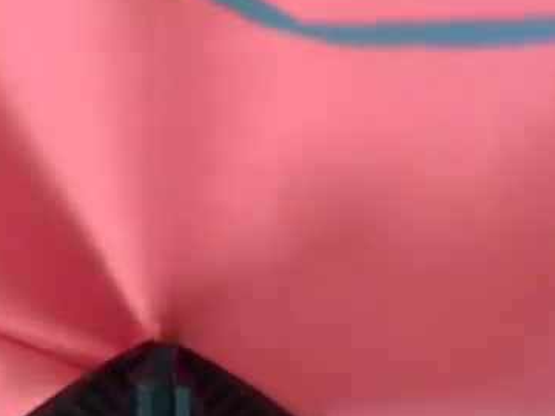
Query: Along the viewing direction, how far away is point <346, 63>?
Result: 89 millimetres
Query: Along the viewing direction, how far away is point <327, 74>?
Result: 91 millimetres
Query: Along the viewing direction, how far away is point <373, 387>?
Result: 120 millimetres
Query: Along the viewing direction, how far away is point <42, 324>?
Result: 127 millimetres
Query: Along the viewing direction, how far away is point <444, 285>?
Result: 106 millimetres
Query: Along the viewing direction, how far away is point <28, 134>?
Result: 104 millimetres
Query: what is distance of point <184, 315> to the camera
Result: 120 millimetres
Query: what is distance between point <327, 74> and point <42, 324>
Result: 73 millimetres
